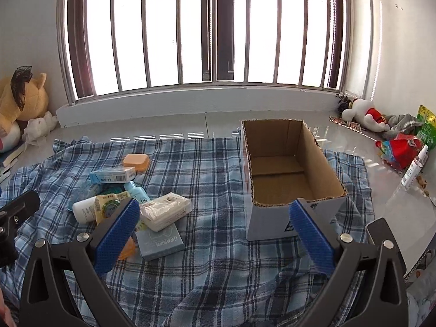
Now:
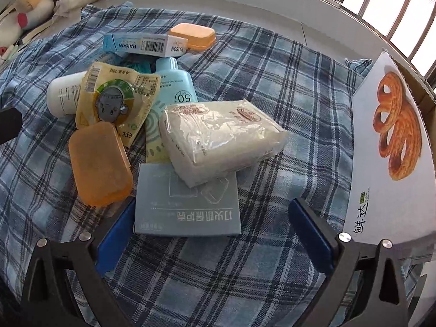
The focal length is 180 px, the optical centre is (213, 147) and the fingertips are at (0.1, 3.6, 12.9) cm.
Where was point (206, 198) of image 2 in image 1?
[165, 235]
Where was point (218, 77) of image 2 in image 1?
[157, 184]
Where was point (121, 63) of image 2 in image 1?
[103, 188]
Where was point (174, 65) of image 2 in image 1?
[133, 185]
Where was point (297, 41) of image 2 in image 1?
[197, 138]
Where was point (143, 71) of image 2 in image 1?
[118, 191]
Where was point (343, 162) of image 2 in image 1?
[235, 199]
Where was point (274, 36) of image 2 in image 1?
[183, 142]
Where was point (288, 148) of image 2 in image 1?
[200, 206]
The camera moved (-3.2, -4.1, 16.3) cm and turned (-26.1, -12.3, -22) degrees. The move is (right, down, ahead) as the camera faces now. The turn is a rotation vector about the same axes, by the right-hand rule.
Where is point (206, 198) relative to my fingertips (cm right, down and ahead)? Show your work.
Match in image 1: (165, 235)
Lens distortion: too large to triangulate
Depth by eye ≈ 10.1 cm
Right of the camera = (x - centre x) · depth / focal length = (206 - 213) · 10.1 / 180 = -0.4 cm
Down from the camera = (y - centre y) · depth / focal length = (198 - 147) · 10.1 / 180 = 2.9 cm
Offset = (right, down, depth) - fingertips = (-0.4, 2.9, 10.1) - (0.1, 3.6, 12.9) = (-0.5, -0.7, -2.8) cm
Between the fingers? maybe
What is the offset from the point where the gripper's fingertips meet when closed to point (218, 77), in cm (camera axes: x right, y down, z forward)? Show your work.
Match in image 1: (157, 184)
Lens distortion: too large to triangulate
Depth by eye ≈ 17.9 cm
Right of the camera ≈ 0.5 cm
Down from the camera ≈ -7.3 cm
Offset = (right, down, depth) - fingertips = (0.5, -7.3, 17.9) - (0.1, 3.6, 12.9) = (0.4, -10.9, 5.0) cm
Between the fingers? no
